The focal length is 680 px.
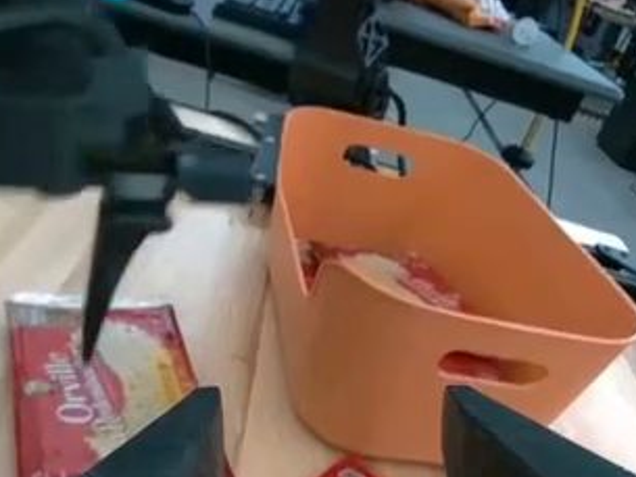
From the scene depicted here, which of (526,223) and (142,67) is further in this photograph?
(526,223)

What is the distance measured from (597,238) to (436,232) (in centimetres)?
31.7

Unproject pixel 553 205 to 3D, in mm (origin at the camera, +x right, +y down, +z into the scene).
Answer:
(1231, -168, 3661)

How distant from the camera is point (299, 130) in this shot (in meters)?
0.564

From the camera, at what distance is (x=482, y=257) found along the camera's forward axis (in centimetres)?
55.5

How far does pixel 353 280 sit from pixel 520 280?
21.5 cm

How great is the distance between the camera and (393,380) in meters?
0.347

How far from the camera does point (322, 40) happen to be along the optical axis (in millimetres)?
596

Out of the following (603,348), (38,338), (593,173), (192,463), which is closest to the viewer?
(192,463)

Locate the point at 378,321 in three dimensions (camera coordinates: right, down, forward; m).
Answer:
(0.029, 0.041, 0.329)

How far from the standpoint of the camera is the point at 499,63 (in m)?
0.947

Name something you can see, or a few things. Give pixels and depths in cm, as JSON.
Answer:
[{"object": "single bag", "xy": [101, 423], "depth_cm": 34.7}]

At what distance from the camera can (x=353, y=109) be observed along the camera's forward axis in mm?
630

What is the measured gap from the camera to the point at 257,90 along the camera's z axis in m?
0.939

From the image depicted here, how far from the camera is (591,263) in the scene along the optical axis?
433mm

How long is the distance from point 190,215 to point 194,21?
1.417 feet

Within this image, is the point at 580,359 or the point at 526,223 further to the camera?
the point at 526,223

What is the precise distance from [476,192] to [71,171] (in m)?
0.418
